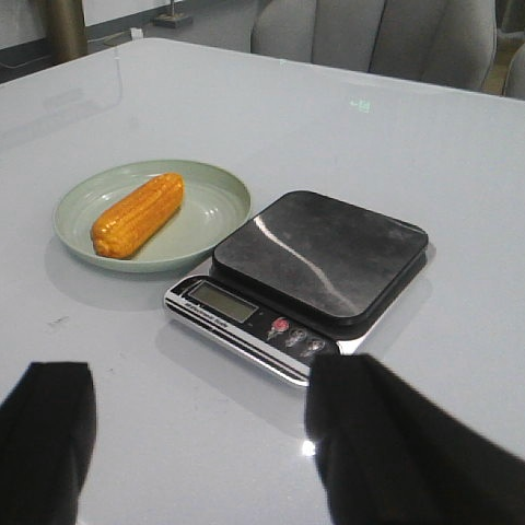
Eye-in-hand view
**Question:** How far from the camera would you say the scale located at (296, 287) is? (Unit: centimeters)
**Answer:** approximately 40.7 cm

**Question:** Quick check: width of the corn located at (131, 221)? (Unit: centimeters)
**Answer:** approximately 4.4 cm

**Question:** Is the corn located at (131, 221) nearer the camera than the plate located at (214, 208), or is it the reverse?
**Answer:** the corn

